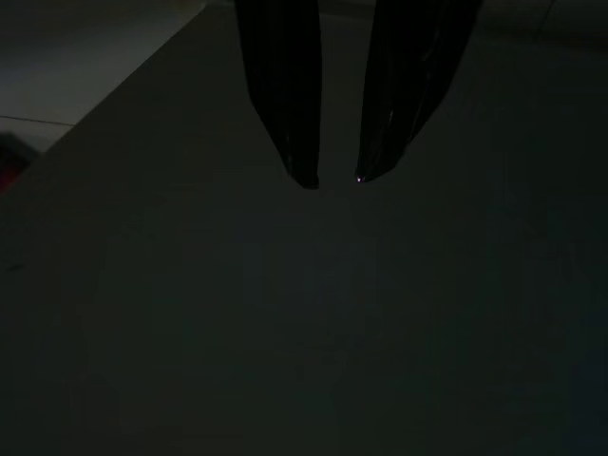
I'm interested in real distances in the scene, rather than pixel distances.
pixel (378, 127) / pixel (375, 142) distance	4 millimetres
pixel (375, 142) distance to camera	84 millimetres
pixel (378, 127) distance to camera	81 millimetres
